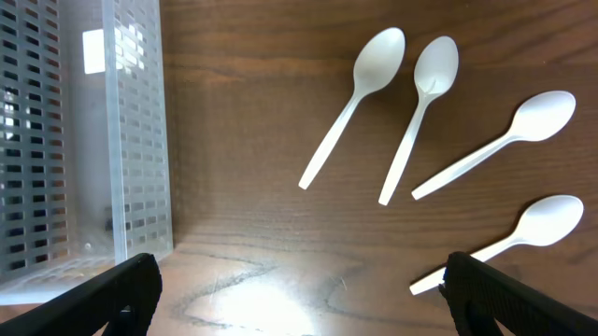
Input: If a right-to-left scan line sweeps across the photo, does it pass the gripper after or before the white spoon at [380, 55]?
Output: after
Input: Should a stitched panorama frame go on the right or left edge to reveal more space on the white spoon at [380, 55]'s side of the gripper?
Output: right
